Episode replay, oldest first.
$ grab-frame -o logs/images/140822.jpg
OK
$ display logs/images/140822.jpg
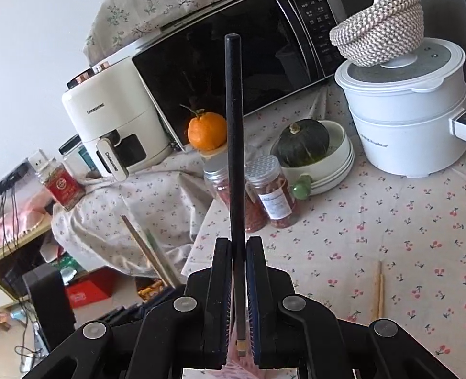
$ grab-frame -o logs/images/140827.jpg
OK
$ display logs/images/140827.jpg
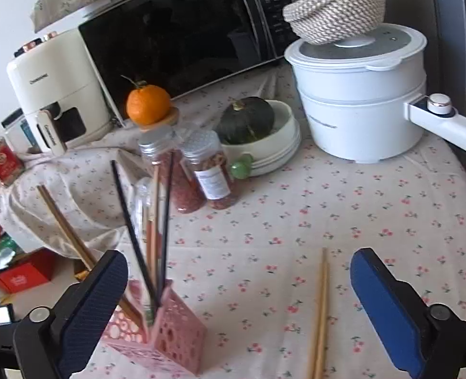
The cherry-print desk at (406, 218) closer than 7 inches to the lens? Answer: no
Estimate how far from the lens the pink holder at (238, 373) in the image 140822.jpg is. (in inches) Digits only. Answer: 12
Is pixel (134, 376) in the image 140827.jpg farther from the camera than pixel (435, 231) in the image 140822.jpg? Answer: no
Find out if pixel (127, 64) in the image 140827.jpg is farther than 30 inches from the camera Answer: no
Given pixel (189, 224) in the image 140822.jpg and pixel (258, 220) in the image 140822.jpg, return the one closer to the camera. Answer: pixel (258, 220) in the image 140822.jpg
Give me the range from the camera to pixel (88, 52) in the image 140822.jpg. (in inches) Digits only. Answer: 19
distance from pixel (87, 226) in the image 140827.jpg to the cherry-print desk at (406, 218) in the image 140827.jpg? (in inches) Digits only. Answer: 28
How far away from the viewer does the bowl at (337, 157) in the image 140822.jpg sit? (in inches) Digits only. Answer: 19
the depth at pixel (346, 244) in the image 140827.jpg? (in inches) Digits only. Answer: 14
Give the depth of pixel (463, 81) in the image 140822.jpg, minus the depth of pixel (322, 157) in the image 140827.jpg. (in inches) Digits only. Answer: -6
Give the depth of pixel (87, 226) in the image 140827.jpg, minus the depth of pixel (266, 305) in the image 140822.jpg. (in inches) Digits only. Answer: 25
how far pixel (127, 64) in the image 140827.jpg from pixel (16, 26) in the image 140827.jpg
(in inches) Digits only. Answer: 22
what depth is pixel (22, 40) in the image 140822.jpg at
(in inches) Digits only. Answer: 29
